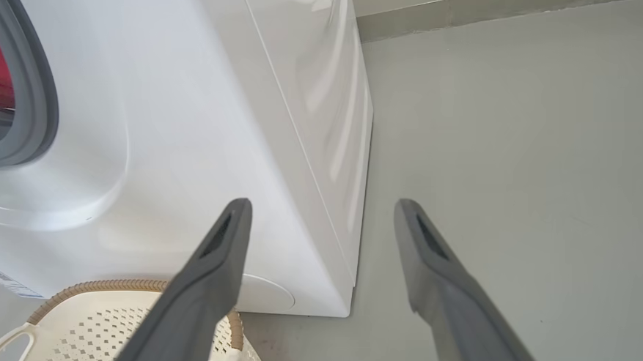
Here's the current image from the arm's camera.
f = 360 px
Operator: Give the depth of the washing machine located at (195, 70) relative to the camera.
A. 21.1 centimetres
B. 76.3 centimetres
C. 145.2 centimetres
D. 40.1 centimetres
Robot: A. 21.1 centimetres
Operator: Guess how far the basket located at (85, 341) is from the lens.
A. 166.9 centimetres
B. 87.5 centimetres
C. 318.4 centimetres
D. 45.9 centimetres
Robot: D. 45.9 centimetres
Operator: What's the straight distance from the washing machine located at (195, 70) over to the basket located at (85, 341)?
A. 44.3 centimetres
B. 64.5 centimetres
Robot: A. 44.3 centimetres
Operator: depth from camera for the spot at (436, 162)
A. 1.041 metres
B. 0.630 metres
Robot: B. 0.630 metres
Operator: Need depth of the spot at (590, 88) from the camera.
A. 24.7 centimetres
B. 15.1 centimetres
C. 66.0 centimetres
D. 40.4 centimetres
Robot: C. 66.0 centimetres
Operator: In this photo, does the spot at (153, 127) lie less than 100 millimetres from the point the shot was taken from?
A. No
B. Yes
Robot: A. No
